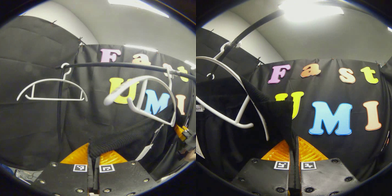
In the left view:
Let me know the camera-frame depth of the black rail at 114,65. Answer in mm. 283
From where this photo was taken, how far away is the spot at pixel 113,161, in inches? 2.9
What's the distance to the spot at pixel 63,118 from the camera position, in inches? 43.5
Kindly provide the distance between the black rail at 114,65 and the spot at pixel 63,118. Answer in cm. 107.9
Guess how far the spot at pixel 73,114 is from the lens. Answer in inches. 42.2
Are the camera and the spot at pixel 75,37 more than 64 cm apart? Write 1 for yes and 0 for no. 1
